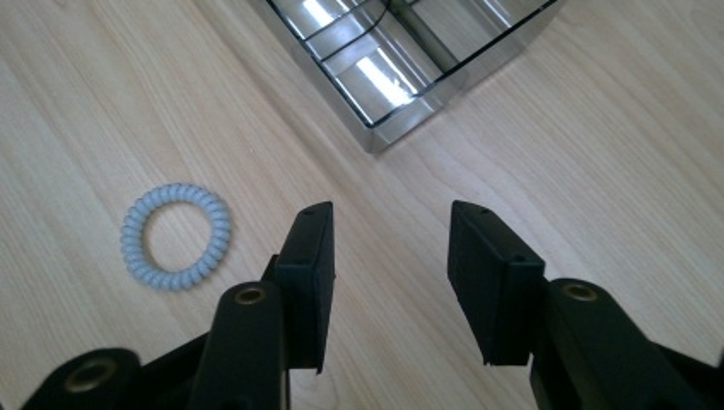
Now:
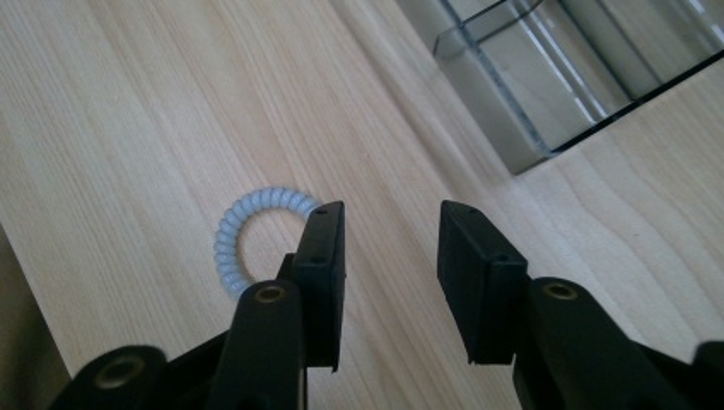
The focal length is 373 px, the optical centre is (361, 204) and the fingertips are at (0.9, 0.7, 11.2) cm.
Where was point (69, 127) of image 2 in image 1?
out of view
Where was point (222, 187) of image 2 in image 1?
[127, 189]
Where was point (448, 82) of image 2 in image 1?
[313, 86]
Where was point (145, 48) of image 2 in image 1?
[49, 76]
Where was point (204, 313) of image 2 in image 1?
[115, 301]
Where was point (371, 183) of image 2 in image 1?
[257, 173]
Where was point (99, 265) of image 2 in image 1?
[12, 271]
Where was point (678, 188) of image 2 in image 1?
[503, 152]
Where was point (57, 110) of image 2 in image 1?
out of view
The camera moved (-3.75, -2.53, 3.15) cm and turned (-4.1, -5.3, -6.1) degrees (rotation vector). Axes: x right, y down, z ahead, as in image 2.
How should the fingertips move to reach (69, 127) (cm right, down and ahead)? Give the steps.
Same point in image 1: out of view, so can't triangulate
Estimated depth ≈ 17.3 cm
Right of the camera ≈ -13.7 cm
Down from the camera ≈ -3.6 cm
From the fingertips = (right, down, depth) − fingertips = (-13.7, -3.6, 17.3) − (0.9, 0.7, 11.2) = (-14.6, -4.3, 6.1) cm
Between the fingers? no
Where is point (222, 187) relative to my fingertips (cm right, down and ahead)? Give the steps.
Same point in image 1: (127, 189)
Lens distortion: small
Without the rotation = (127, 189) rotated by (4.1, 5.3, 6.1) degrees = (175, 142)
Disparity in x = 175 − 222 = -47 px
Pixels from centre = 175 − 361 = -186 px
Depth = (focal length × move right − pixels from centre × move ahead) / disparity = (373 × (-3.75) − (-186) × 3.15) / (-47) = (-1398.75 − (-585.9)) / (-47) = -812.85 / (-47) = 17.3 cm
Right of the camera = (x − centre x) × depth / focal length = (222 − 361) × 17.3 / 373 = -6.4 cm
Down from the camera = (y − centre y) × depth / focal length = (187 − 204) × 17.3 / 373 = -0.8 cm
From the fingertips = (right, down, depth) − fingertips = (-6.4, -0.8, 17.3) − (0.9, 0.7, 11.2) = (-7.3, -1.5, 6.1) cm
Between the fingers? no
